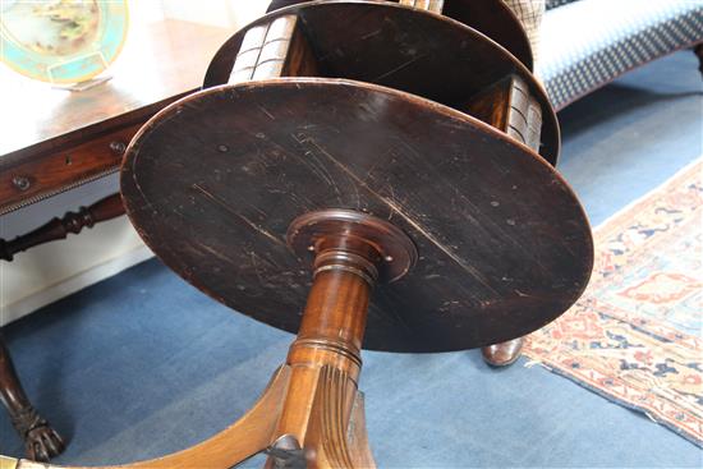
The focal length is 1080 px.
> Out of the carved claw foot @ [37, 436] and the spot at pixel [414, 228], which is closer in?
The spot at pixel [414, 228]
> What's the distance to the spot at pixel [574, 403] from the camera position in m?
1.77 meters
> Which one is farther, camera-wise: the spot at pixel [436, 313] or the spot at pixel [525, 392]?
The spot at pixel [525, 392]
> what is distance between the spot at pixel [525, 392] and the carved claw foot @ [37, 436]
Report lengths in m.
0.80 meters
> I want to know how far the spot at pixel [436, 313] is from the spot at pixel [414, 228]. Report lengths in m.
0.18 meters
